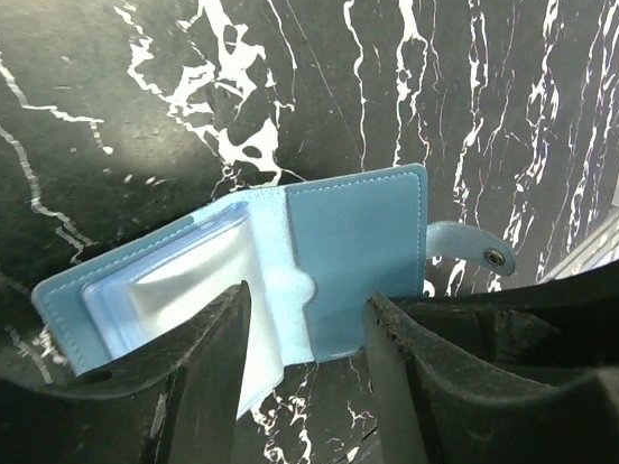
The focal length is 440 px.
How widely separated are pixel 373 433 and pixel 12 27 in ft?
1.082

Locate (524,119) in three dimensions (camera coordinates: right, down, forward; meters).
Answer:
(0.158, -0.083, 0.322)

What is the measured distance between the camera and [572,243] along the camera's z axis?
500 millimetres

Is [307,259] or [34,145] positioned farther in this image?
[307,259]

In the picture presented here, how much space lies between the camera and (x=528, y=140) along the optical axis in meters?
0.338

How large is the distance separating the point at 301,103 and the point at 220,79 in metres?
0.039

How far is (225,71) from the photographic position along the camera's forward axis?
0.161 meters

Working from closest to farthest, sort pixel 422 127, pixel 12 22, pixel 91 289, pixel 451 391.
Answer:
pixel 451 391 < pixel 12 22 < pixel 91 289 < pixel 422 127

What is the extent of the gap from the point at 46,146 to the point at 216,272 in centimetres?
7.1

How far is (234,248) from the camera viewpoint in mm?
173

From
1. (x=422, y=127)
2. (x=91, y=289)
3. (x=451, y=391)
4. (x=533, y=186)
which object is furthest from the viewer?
(x=533, y=186)

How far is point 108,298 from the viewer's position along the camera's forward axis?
0.469 feet

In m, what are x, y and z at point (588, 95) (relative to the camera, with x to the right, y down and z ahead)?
(0.245, -0.120, 0.384)

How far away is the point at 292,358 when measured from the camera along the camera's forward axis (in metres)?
0.220

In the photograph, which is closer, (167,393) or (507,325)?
(167,393)

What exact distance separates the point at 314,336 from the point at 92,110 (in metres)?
0.138

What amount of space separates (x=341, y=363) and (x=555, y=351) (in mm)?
129

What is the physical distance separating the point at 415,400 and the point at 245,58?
135mm

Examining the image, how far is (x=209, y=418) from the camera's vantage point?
0.097 meters

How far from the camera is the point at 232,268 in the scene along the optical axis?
0.175 m

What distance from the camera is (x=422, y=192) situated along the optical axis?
7.23 inches

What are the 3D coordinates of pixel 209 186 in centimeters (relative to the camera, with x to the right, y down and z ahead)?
(-3.9, -1.8, 17.2)

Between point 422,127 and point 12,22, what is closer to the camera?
point 12,22
